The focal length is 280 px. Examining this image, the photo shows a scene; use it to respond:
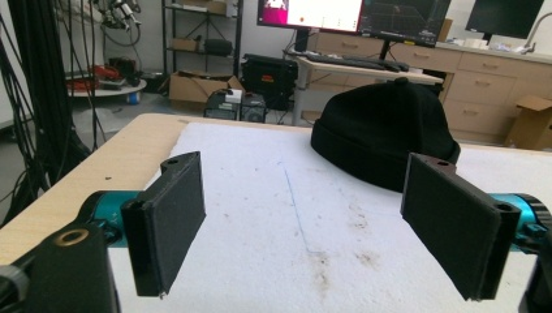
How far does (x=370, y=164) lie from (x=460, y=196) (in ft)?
0.80

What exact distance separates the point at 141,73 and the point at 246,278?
10.330 feet

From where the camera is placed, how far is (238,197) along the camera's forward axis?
26.4 cm

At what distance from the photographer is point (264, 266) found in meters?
0.19

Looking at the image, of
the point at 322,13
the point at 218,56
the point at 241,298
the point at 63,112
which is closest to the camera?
the point at 241,298

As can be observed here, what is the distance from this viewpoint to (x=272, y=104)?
295.9 centimetres

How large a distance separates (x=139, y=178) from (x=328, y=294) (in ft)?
0.74

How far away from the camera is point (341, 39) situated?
2479 mm

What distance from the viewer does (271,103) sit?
2.95 metres

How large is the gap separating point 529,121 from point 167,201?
338.2cm

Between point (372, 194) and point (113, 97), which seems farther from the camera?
point (113, 97)

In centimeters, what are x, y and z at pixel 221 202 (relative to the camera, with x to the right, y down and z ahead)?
(-4.9, 4.1, 25.3)

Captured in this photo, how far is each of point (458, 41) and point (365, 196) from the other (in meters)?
3.18

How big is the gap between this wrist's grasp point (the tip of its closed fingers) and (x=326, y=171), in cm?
23.0

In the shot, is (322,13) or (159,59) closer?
(322,13)

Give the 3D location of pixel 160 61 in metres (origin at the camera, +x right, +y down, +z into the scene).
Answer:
(-1.239, -1.014, 3.021)

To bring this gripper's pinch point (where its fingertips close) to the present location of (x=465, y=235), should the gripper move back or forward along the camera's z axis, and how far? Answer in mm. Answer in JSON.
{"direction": "back", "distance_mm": 40}

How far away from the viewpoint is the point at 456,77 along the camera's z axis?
2.61 metres

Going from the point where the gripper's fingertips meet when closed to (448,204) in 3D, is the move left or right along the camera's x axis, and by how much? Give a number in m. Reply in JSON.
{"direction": "right", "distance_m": 0.040}

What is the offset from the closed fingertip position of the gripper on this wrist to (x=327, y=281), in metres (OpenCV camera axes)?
(0.024, 0.075, 0.074)

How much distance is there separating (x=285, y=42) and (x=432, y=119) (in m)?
2.89

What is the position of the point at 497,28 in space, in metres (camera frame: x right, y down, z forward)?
(2.169, -1.257, 2.744)

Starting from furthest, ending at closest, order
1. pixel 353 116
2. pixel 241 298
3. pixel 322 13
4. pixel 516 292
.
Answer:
1. pixel 322 13
2. pixel 353 116
3. pixel 516 292
4. pixel 241 298

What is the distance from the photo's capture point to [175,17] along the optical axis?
9.815 ft

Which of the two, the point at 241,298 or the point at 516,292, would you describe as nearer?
the point at 241,298

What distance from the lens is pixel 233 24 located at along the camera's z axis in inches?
118.96

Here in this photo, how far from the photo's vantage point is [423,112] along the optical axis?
337 millimetres
